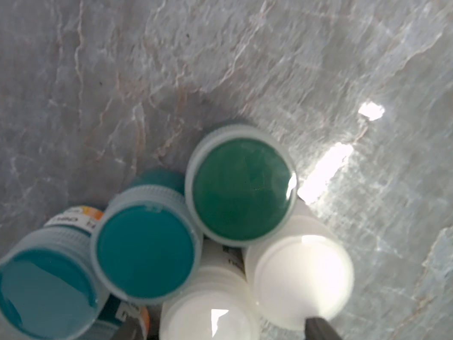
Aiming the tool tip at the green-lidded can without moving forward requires 1 cm right and 5 cm up.
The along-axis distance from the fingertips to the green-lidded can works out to 1 cm.
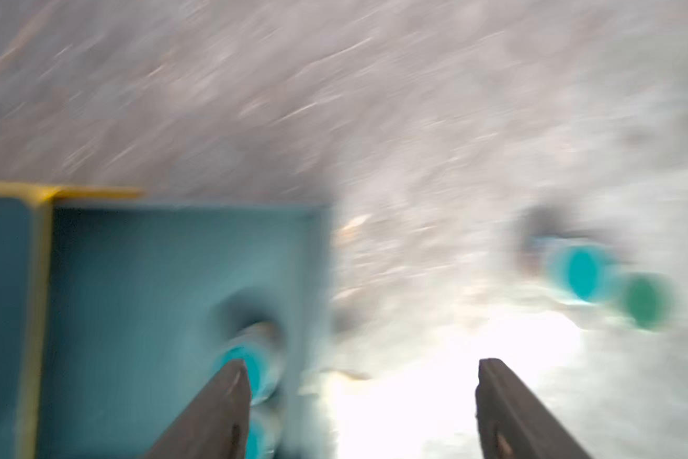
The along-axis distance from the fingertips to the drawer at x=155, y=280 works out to 12 cm.
